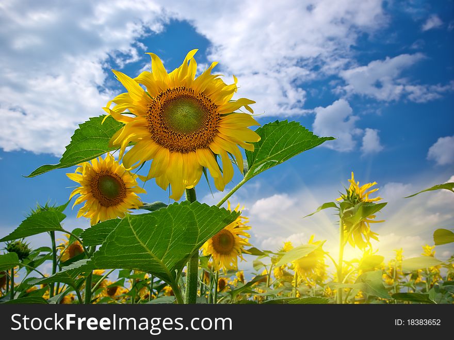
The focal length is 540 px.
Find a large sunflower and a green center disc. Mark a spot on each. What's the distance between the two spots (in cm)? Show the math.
Large sunflower: pixel (181, 125), depth ≈ 93.0 cm
Green center disc: pixel (184, 114), depth ≈ 93.4 cm
Gap across the image ≈ 2.1 cm
Depth gap = 93.4 − 93.0 = 0.4 cm
Distance = √(gap across the image² + depth gap²) = √(2.1² + 0.4²) = 2.1 cm
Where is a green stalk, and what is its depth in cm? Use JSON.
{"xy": [191, 264], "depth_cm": 84.8}
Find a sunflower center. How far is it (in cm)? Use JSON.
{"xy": [182, 119], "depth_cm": 93.7}
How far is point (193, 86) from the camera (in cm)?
91.4
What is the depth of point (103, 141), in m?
0.89
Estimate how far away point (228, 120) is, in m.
0.91
